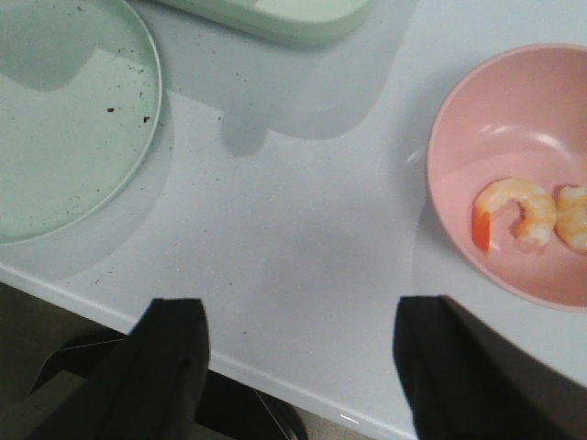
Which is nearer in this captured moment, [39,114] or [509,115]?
[509,115]

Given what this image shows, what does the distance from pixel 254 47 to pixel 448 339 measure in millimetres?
261

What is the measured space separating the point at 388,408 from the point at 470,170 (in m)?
0.147

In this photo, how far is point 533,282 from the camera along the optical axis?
0.247 m

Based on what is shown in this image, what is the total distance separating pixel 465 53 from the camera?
301 mm

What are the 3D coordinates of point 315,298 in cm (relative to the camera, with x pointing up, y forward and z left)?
(-5.3, 27.1, -1.5)

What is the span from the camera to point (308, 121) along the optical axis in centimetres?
29.5

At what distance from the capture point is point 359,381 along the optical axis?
26.0cm

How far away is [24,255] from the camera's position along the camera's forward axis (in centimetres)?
28.3

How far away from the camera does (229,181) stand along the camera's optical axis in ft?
0.945

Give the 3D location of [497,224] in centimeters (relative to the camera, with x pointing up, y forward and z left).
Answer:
(-0.9, 26.8, -12.2)

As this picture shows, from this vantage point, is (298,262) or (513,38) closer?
(298,262)

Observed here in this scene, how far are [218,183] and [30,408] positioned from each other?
57.2 centimetres

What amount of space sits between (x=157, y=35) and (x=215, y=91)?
0.058 metres

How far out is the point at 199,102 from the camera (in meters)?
0.300

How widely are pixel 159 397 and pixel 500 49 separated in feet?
1.007

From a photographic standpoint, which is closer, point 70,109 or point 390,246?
point 390,246

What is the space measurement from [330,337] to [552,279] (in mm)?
127

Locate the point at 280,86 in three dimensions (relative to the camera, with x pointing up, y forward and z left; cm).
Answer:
(8.2, 30.1, 0.7)

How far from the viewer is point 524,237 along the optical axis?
0.853 ft

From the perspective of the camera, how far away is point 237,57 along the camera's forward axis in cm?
30.6
